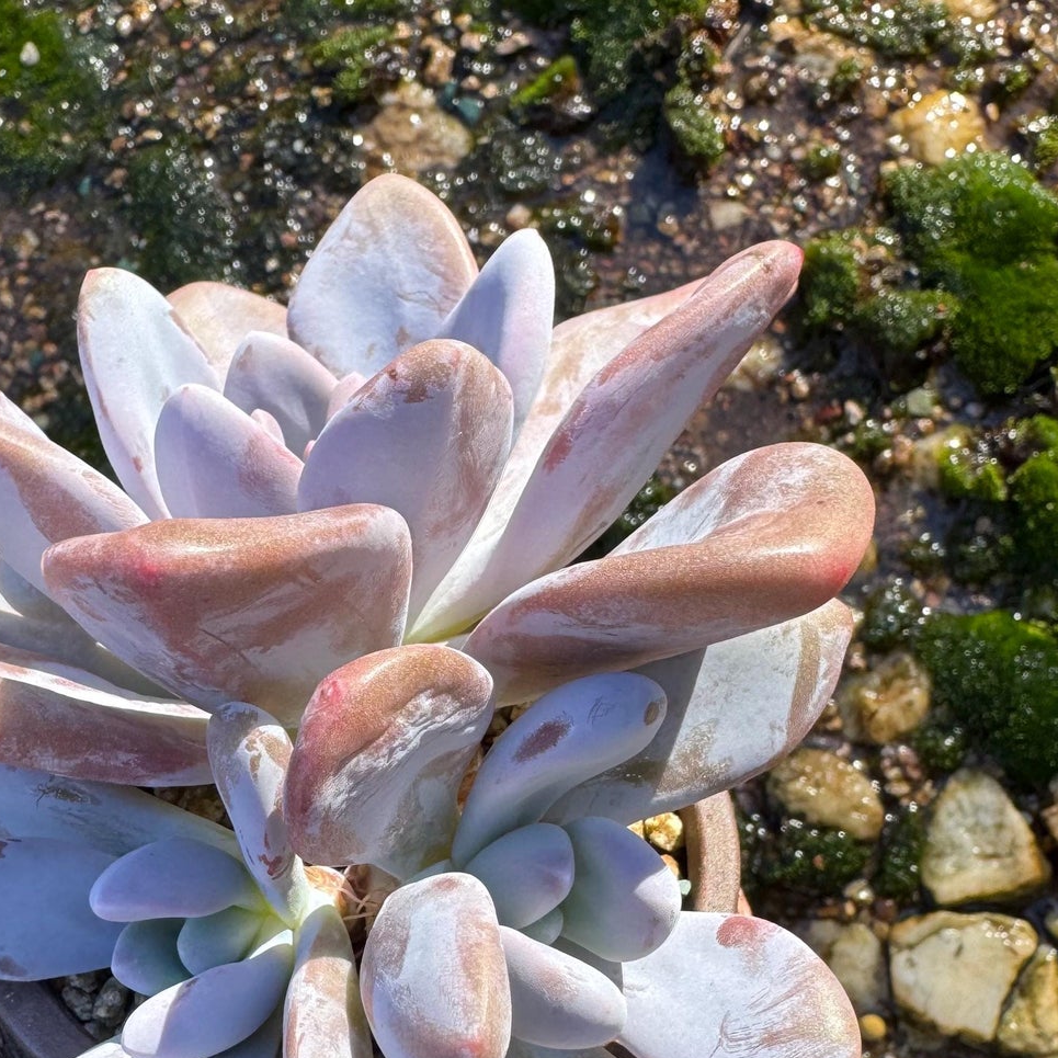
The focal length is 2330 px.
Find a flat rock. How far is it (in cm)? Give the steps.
Pixel: (958, 970)
Edges: (895, 993), (1036, 940)
Size in the image = sqrt((1036 - 895)^2 + (993 - 940)^2) = 151 px
Real size: about 3.6 cm
Depth = focal length * real size / size in the image = 2330 * 3.6 / 151 = 55.5 cm
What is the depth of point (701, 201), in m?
0.581
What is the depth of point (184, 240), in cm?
59.8
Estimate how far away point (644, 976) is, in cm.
33.9
